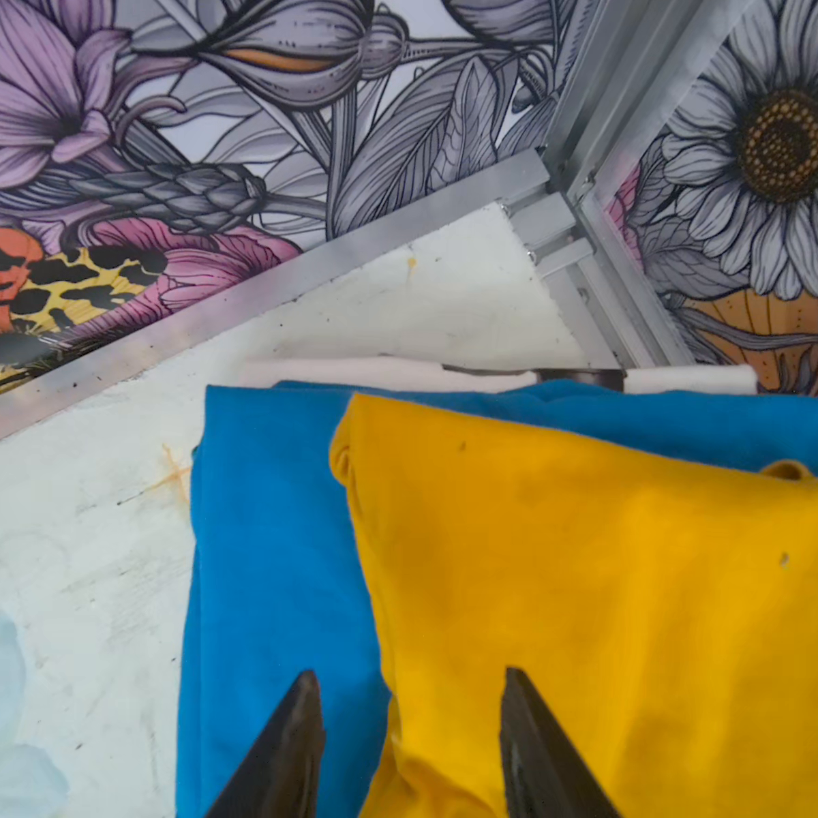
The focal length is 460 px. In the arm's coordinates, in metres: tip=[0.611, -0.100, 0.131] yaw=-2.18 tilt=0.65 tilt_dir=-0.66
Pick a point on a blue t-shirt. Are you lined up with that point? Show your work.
Blue t-shirt: pixel (280, 611)
Going straight down, the gripper lands at: (401, 652)
Error right in the picture ~ -0.042 m
Error up in the picture ~ 0.004 m
Picture right, in the arm's axes = (cos(yaw), sin(yaw)) = (cos(-2.18), sin(-2.18)) = (-0.572, -0.820)
Picture up, in the arm's axes = (-sin(yaw), cos(yaw)) = (0.820, -0.572)
Move = error right * picture right + error up * picture up = -0.042 * (-0.572, -0.820) + 0.004 * (0.820, -0.572) = (0.027, 0.032) m
Goal = tip + move = (0.611, -0.100) + (0.027, 0.032) = (0.638, -0.068) m
Length of the move = sqrt(0.027**2 + 0.032**2) = 0.042 m
Lined up (within 0.02 m)? 0.042 >= 0.02, so no
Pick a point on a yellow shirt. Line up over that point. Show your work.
Yellow shirt: pixel (720, 615)
Going straight down, the gripper lands at: (401, 652)
Error right in the picture ~ 0.090 m
Error up in the picture ~ 0.009 m
Picture right, in the arm's axes = (cos(yaw), sin(yaw)) = (cos(-2.18), sin(-2.18)) = (-0.572, -0.820)
Picture up, in the arm's axes = (-sin(yaw), cos(yaw)) = (0.820, -0.572)
Move = error right * picture right + error up * picture up = 0.090 * (-0.572, -0.820) + 0.009 * (0.820, -0.572) = (-0.044, -0.079) m
Goal = tip + move = (0.611, -0.100) + (-0.044, -0.079) = (0.567, -0.179) m
Length of the move = sqrt((-0.044)**2 + (-0.079)**2) = 0.090 m
Lined up before moving (within 0.02 m)? 0.090 >= 0.02, so no
